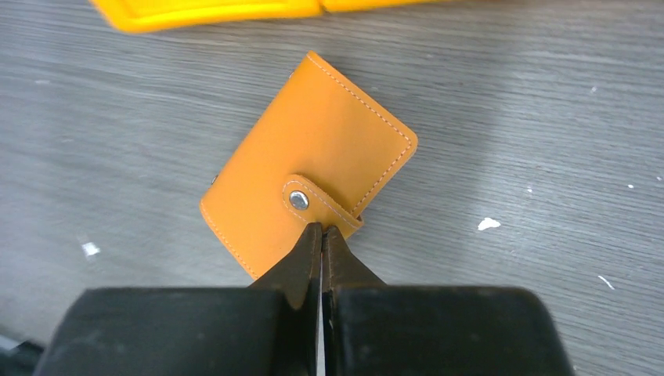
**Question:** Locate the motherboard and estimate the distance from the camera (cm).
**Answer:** motherboard not visible

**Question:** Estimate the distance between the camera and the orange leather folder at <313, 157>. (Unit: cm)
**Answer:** ~15.2 cm

